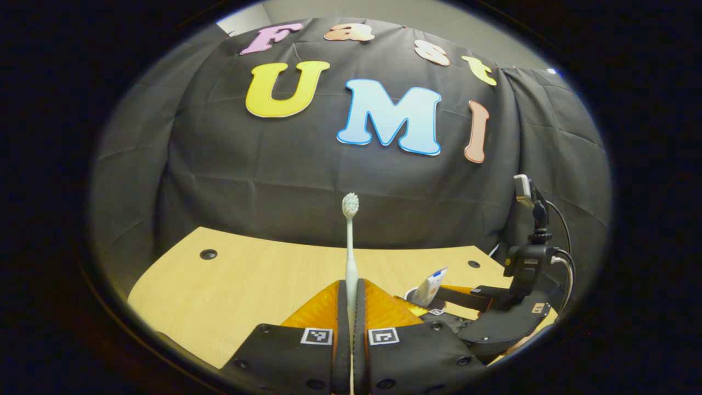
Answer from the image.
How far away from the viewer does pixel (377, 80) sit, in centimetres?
Roughly 54.0 centimetres.

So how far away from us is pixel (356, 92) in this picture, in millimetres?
Roughly 556 millimetres.

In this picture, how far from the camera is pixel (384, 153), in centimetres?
Roughly 62.0 centimetres.

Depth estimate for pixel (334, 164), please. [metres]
Roughly 0.620 metres.

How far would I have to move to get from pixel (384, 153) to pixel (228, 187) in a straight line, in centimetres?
Roughly 63.2 centimetres.

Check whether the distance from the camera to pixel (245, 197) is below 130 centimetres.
Yes.

